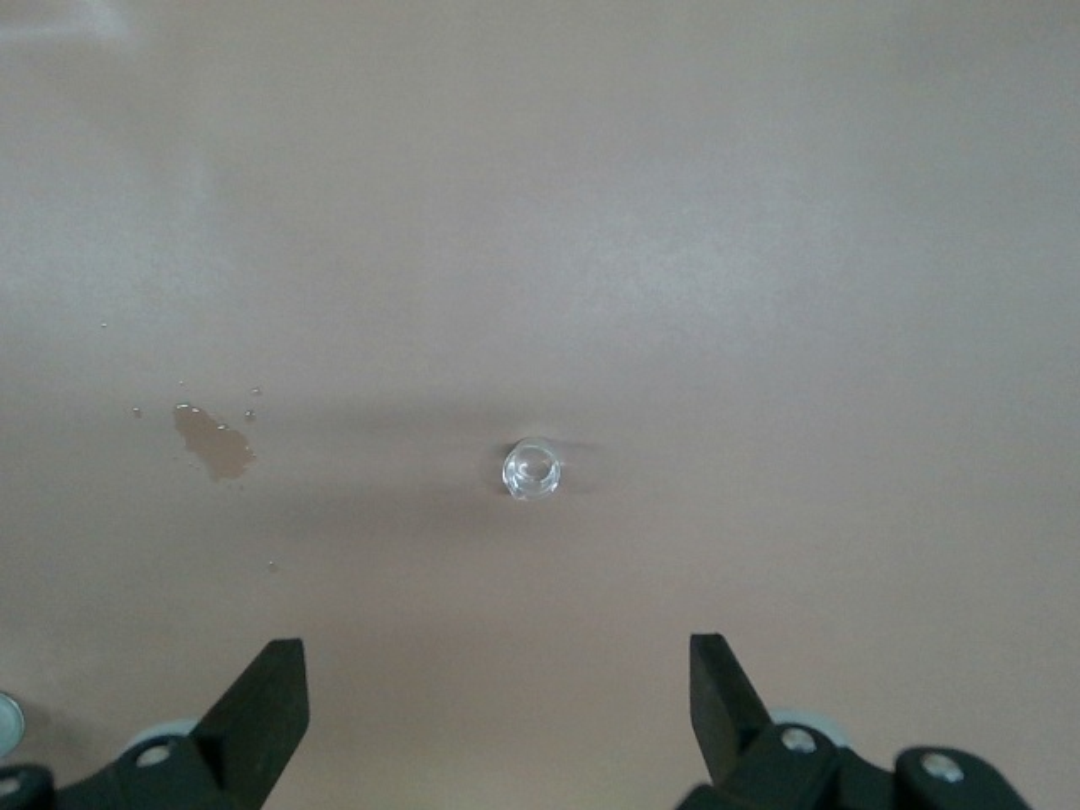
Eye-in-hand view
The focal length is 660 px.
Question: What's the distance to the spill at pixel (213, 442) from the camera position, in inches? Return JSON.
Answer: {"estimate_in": 25.3}

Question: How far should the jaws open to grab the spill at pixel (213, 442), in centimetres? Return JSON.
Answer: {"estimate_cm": 4.5}

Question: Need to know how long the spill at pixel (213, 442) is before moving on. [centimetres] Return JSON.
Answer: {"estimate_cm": 8.9}

